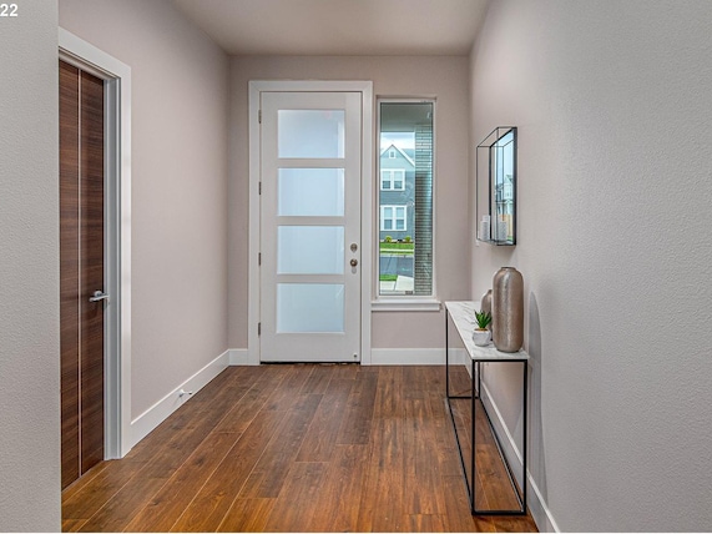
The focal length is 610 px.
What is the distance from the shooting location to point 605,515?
170 cm

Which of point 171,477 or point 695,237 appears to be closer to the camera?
point 695,237

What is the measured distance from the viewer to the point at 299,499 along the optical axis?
269 cm

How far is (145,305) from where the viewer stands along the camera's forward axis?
354cm

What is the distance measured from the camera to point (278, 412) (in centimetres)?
400

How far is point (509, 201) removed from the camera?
319 cm

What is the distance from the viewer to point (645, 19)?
144cm

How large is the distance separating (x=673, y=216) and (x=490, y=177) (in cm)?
259

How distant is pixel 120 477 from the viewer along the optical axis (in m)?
2.94

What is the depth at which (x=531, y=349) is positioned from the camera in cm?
267

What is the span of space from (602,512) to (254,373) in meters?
3.71

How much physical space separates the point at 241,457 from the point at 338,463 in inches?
20.6

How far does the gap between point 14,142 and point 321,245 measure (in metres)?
4.04

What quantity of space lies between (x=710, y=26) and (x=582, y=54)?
0.86 meters

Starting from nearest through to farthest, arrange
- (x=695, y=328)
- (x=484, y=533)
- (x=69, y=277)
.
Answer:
(x=695, y=328) < (x=484, y=533) < (x=69, y=277)

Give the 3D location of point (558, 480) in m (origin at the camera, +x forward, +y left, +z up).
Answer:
(2.20, -0.73, -0.78)

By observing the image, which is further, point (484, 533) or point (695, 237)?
point (484, 533)

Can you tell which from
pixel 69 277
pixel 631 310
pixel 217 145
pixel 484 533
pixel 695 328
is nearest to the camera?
pixel 695 328

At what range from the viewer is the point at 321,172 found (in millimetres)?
5353

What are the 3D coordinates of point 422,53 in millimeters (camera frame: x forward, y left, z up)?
(5188, -566, 1832)

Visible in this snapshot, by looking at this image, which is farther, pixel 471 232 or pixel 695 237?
pixel 471 232

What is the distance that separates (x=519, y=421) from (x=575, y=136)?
1492 millimetres

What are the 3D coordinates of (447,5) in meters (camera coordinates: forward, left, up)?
(4.07, -0.61, 1.75)
